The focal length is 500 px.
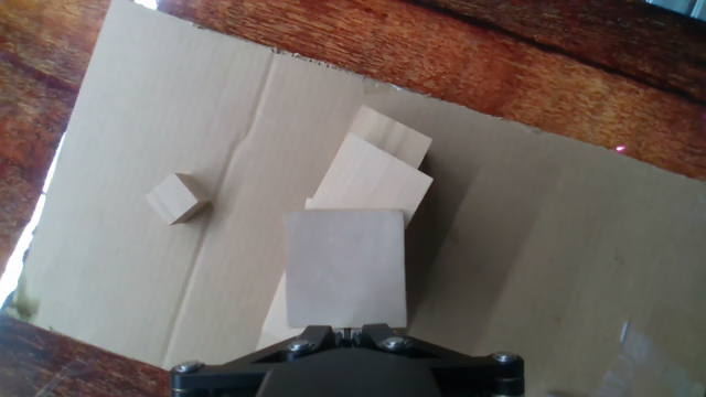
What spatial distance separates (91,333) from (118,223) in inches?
3.88

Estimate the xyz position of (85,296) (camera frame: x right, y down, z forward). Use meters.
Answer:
(-0.233, 0.088, 0.432)

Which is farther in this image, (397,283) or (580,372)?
(580,372)

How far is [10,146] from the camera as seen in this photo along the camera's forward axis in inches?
17.26

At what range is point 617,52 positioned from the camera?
42.5 cm

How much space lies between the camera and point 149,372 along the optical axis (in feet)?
1.42

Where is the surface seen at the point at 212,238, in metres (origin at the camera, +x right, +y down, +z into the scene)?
(-0.123, 0.038, 0.427)

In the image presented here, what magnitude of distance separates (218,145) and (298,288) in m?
0.22

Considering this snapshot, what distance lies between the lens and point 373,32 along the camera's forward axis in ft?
1.41

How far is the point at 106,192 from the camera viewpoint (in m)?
0.43

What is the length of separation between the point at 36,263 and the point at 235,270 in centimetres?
17.3

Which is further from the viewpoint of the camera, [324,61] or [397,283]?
[324,61]

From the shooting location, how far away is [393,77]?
1.412 ft

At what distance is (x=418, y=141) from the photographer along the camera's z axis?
0.36 metres

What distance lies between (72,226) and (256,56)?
0.708 ft

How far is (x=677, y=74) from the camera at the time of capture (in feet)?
1.39

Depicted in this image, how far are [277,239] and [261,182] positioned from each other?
0.05 m

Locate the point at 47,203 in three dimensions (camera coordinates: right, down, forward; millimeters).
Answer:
(-266, 8, 433)

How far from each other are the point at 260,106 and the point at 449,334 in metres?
0.25

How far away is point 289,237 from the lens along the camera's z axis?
0.826 feet
